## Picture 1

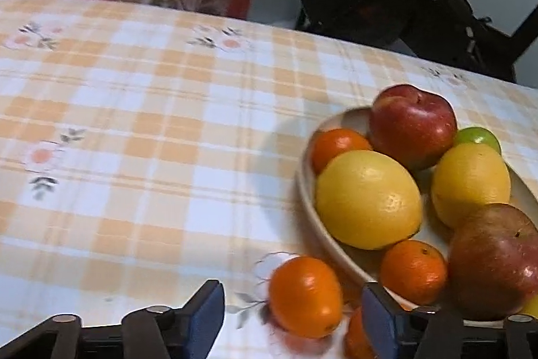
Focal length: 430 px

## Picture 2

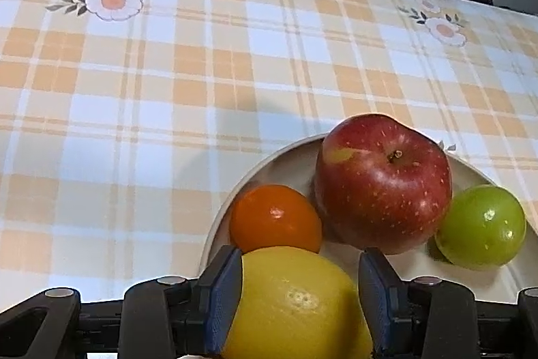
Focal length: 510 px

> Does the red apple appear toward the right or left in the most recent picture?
right
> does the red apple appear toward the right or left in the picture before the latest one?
right
